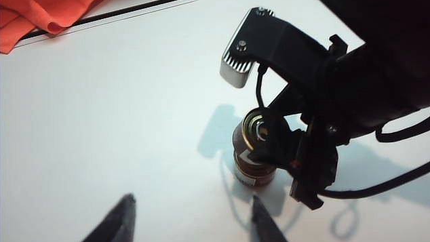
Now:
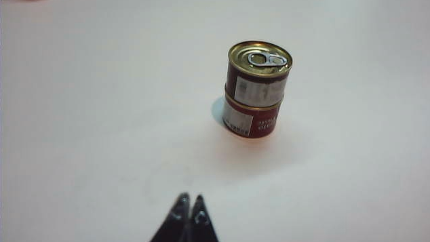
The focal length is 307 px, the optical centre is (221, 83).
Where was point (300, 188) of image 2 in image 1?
[292, 231]
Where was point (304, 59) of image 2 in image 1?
hidden
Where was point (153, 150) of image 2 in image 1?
[184, 206]
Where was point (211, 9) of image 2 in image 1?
[215, 30]
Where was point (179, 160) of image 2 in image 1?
[204, 213]
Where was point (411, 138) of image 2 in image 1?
[381, 174]
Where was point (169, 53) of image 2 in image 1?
[184, 97]
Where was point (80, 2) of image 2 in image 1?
[97, 37]
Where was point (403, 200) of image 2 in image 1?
[365, 235]
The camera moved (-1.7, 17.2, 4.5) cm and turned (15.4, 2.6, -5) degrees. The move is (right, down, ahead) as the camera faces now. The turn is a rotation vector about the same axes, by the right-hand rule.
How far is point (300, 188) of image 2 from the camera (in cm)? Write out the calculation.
In image 1: (292, 231)
Lens distortion: small
With the camera's turn undone = (292, 231) rotated by (-15.4, -2.6, 5) degrees = (270, 356)
Parallax in y = 356 - 188 = 168 px
Pixels from centre = 356 - 83 = 273 px
Depth = (focal length * move down - pixels from centre * move ahead) / parallax = (307 * 17.2 - 273 * 4.5) / 168 = (5280.4 - 1228.5) / 168 = 4051.9 / 168 = 24.1 cm
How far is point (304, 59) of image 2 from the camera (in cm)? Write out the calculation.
In image 1: hidden, so can't triangulate
Depth by eye ~ 39.7 cm
